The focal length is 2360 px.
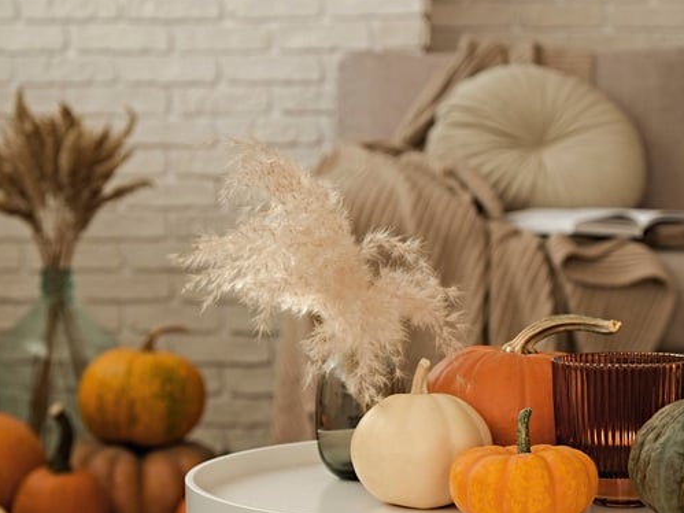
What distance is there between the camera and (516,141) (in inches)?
208

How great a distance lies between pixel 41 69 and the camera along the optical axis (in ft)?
19.9

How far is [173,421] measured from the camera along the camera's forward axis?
4813 millimetres

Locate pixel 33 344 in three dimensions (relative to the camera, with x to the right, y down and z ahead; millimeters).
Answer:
(-655, 188, 5041)

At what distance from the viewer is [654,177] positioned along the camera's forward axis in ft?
18.0

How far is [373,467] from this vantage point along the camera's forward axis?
1.95m

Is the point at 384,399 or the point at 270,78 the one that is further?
the point at 270,78

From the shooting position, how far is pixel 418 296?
2087 millimetres

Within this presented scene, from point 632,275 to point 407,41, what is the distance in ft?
5.77

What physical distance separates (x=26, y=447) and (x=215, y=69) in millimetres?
1566

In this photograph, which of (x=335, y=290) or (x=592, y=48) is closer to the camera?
(x=335, y=290)

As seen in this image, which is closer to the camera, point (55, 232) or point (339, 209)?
point (339, 209)

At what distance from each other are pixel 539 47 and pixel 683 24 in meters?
1.02

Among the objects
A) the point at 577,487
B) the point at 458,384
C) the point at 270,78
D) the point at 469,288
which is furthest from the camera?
the point at 270,78

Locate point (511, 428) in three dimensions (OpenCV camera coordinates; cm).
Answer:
(15, 15, 209)

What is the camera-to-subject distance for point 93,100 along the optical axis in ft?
19.8

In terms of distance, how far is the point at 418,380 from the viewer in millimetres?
2056

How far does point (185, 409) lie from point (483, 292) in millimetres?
792

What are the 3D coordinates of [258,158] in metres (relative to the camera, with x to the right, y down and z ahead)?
(-0.07, -0.08, 2.03)

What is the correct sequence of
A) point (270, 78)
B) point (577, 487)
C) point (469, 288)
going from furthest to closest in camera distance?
point (270, 78) → point (469, 288) → point (577, 487)

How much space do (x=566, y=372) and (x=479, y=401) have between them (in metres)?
0.11

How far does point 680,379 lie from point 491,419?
18 cm

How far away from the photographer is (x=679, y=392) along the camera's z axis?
2007mm
